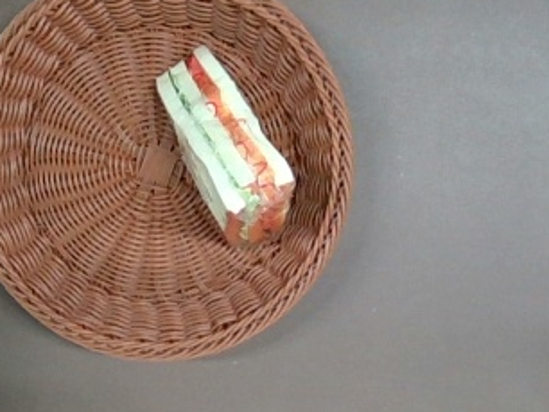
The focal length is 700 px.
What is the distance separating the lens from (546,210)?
596 mm

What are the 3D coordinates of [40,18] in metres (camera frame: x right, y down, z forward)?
(-0.169, -0.133, 0.506)

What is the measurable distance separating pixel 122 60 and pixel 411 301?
0.30m

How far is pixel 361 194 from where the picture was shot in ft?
1.91

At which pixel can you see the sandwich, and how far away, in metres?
[223,145], 0.475 metres

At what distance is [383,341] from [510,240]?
133mm

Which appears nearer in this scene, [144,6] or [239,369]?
[144,6]

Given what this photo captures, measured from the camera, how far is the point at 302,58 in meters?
0.52

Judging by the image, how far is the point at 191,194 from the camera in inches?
21.91

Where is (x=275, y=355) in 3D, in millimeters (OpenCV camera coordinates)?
(0, 128, 584)

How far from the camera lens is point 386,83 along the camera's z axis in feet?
1.90

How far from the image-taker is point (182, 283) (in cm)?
56.1

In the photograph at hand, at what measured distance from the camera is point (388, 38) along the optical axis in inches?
22.76

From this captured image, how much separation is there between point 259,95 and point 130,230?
0.15m

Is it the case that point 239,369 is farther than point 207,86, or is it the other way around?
point 239,369

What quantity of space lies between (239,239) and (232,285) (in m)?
0.07

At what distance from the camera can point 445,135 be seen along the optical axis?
23.06 inches

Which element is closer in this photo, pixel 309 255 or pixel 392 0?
pixel 309 255
